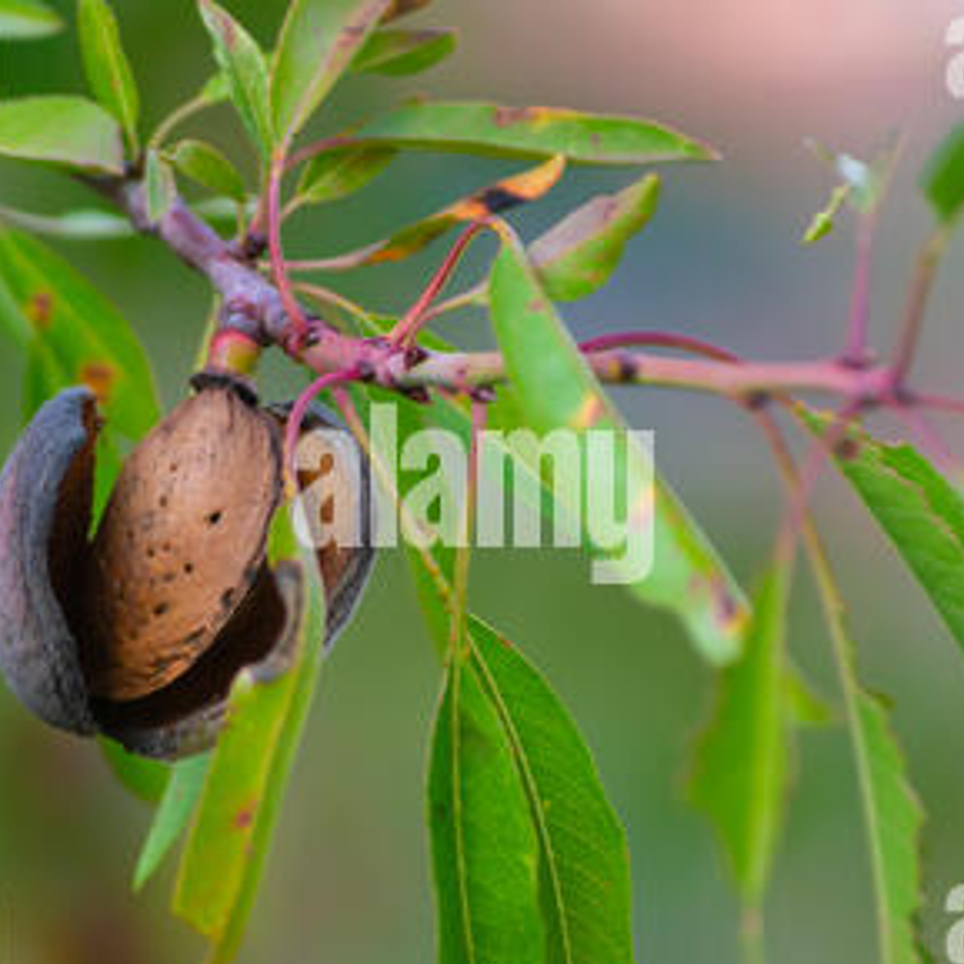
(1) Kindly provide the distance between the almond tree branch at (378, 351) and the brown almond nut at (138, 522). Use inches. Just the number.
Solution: 1.2
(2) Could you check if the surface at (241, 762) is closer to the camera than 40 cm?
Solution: yes
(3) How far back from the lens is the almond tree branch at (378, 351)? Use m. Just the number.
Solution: 0.237
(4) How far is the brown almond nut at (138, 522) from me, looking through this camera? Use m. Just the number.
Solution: 0.243
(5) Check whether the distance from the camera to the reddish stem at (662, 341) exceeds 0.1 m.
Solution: yes
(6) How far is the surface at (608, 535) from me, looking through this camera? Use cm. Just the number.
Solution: 20.3
